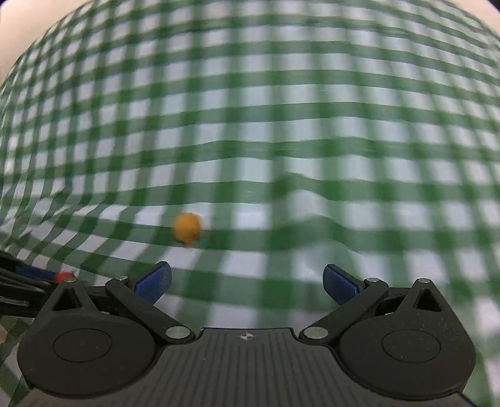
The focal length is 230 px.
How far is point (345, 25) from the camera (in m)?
0.260
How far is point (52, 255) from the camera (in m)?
0.210
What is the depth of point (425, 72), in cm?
23.5
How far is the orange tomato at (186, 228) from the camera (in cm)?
23.0
